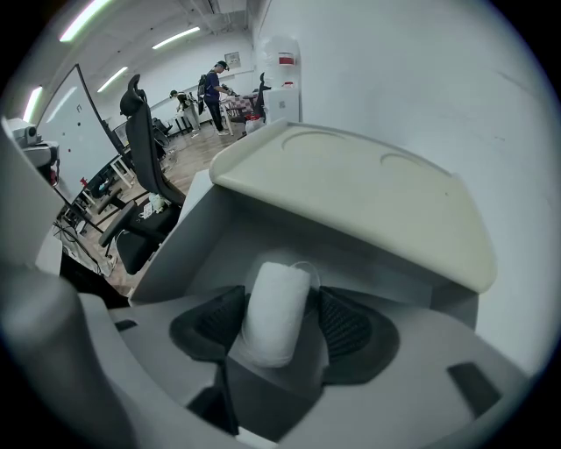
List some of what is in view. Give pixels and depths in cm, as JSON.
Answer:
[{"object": "lid", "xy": [351, 193], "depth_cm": 6.8}, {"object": "white roll", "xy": [276, 303], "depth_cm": 7.8}, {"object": "box", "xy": [202, 229], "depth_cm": 11.0}]

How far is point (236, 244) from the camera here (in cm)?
12.9

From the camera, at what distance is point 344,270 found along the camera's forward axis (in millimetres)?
101

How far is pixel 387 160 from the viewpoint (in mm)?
85

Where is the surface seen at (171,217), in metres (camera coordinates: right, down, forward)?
(-0.619, -0.028, 0.621)

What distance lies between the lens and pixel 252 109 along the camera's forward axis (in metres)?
1.763

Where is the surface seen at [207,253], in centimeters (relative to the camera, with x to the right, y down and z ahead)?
(-7.5, 3.2, 12.3)

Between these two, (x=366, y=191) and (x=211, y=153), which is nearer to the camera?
(x=366, y=191)

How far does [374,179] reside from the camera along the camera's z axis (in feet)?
0.241

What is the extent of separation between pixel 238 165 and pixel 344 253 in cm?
11.7

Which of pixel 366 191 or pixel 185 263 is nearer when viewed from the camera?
pixel 366 191

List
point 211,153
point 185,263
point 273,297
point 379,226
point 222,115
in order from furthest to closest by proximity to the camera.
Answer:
point 222,115, point 211,153, point 185,263, point 273,297, point 379,226

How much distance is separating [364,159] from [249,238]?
125mm

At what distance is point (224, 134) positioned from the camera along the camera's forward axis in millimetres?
2376

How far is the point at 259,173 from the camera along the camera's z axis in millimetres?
89

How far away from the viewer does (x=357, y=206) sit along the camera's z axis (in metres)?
0.063

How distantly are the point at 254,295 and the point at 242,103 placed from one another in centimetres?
276.5

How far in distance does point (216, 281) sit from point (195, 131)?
468.8cm
